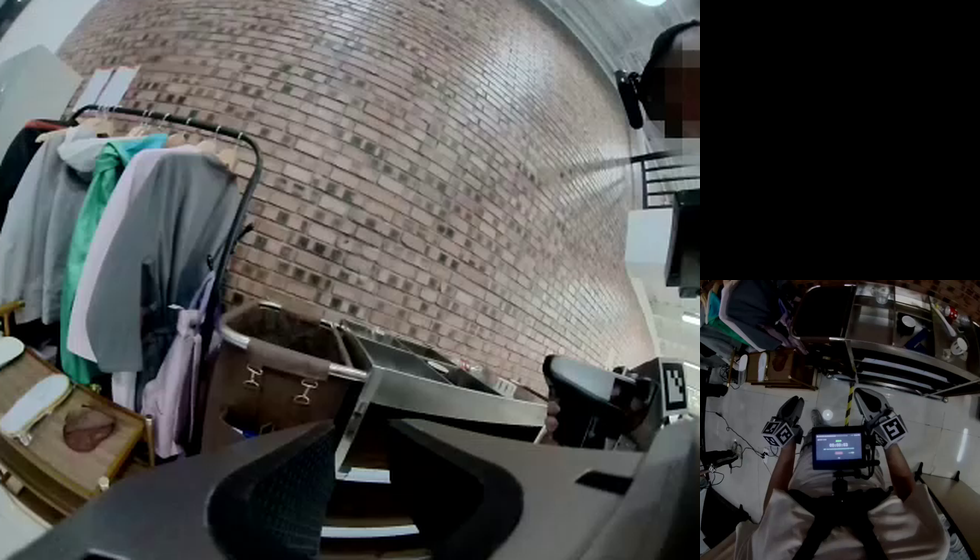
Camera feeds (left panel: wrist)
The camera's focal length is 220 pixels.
Give me the range from the camera to pixel [375, 183]. Reply in plain English.
=> The camera is separated from pixel [375, 183] by 92 centimeters.
Would you say pixel [217, 438] or pixel [539, 386] is farther from the camera? Reply in plain English.
=> Of pixel [217, 438] and pixel [539, 386], the one with the larger depth is pixel [539, 386].
i need the depth for pixel [559, 250]
Reply in plain English.
=> The estimated depth of pixel [559, 250] from the camera is 115 centimeters.
What is the distance between the camera and pixel [381, 329]? Reply in plain English.
=> In camera coordinates, pixel [381, 329] has a depth of 95 centimeters.
Depth reading at pixel [542, 200]? Reply in plain English.
=> The distance from the camera to pixel [542, 200] is 109 centimeters.
Measure the straight-line distance from pixel [539, 386] to pixel [559, 250]. Reply in plain English.
=> The actual distance between pixel [539, 386] and pixel [559, 250] is close to 102 centimeters.
Kindly provide the distance between pixel [217, 438] and pixel [381, 329]. Reply in plain English.
=> The estimated distance from pixel [381, 329] to pixel [217, 438] is 74 centimeters.
Let me know the depth of pixel [359, 384]. Reply in plain English.
=> The distance between the lens and pixel [359, 384] is 41 centimeters.
